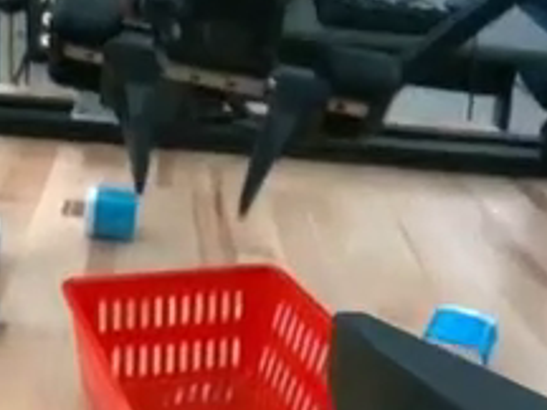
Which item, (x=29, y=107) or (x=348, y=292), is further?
(x=29, y=107)

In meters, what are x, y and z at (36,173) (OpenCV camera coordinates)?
(-0.190, -0.026, 0.638)

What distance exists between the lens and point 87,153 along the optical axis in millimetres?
697

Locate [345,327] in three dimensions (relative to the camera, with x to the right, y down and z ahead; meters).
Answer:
(0.008, 0.015, 0.108)

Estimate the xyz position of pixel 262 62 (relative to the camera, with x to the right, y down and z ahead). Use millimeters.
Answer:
(-8, -75, 437)

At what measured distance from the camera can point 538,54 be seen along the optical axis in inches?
39.11

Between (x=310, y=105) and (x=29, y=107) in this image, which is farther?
(x=29, y=107)

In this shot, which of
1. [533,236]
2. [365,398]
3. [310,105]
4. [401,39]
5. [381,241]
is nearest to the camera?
[365,398]

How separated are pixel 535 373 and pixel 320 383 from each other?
6.33 inches

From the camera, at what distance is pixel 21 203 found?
58.2 centimetres

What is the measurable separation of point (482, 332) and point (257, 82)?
0.169 m

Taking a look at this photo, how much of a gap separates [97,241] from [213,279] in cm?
16.9

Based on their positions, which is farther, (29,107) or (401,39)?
(401,39)

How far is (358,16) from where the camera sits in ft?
3.346

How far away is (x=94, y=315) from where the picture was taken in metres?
0.372

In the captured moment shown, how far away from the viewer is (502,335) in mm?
513

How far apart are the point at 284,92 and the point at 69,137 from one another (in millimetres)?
344

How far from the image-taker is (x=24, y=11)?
108.9 centimetres

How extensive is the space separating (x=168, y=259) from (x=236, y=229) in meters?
0.078

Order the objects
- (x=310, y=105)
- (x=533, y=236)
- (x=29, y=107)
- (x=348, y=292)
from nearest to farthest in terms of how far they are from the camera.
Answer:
(x=310, y=105) < (x=348, y=292) < (x=533, y=236) < (x=29, y=107)

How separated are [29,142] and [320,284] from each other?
1.027ft

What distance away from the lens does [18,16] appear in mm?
1102

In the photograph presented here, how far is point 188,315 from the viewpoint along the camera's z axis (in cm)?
39.5
